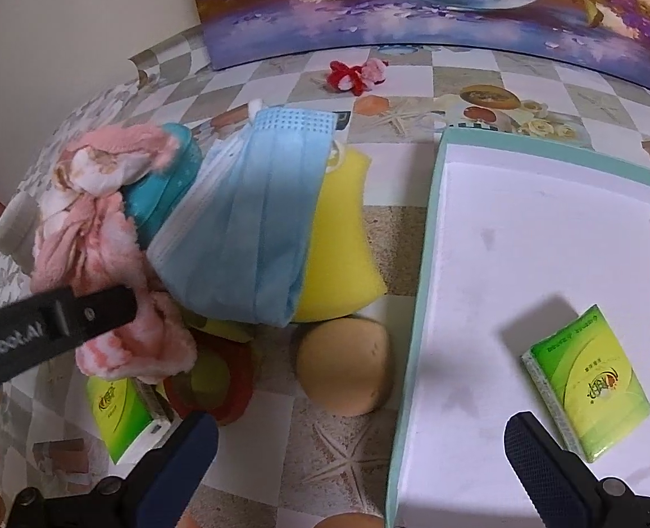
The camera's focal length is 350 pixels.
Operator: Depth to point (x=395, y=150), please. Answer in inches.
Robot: 9.4
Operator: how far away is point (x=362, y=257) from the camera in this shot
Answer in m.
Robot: 0.157
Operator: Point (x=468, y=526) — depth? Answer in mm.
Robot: 117
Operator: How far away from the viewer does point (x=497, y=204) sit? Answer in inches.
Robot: 7.7
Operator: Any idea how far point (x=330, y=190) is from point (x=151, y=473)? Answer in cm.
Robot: 14.1
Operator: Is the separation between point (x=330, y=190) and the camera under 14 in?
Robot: yes
